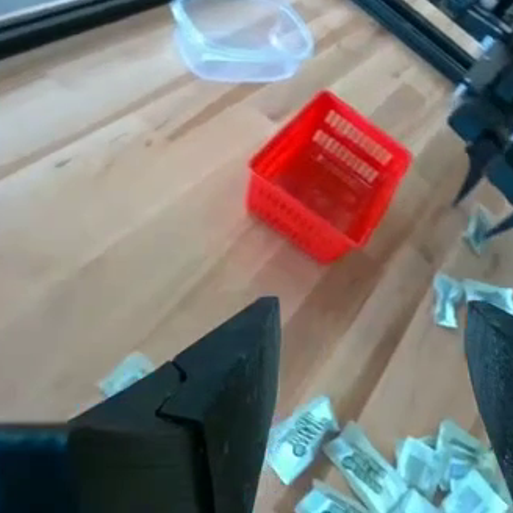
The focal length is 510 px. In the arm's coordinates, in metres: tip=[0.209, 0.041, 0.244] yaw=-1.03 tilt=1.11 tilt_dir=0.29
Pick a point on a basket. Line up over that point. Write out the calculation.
Basket: pixel (327, 169)
Where the gripper would land: below the picture
Offset right in the picture ≈ 0.093 m
Offset up in the picture ≈ 0.330 m
Picture right, in the arm's axes = (cos(yaw), sin(yaw)) = (cos(-1.03), sin(-1.03)) = (0.515, -0.857)
Picture up, in the arm's axes = (-sin(yaw), cos(yaw)) = (0.857, 0.515)
Move = offset right × picture right + offset up × picture up = 0.093 × (0.515, -0.857) + 0.330 × (0.857, 0.515) = (0.331, 0.090) m
New position = tip + move = (0.209, 0.041) + (0.331, 0.090) = (0.540, 0.131) m
Distance to move = √(0.331² + 0.090²) = 0.343 m
Lined up before the move (within 0.02 m)? 0.343 ≥ 0.02, so no
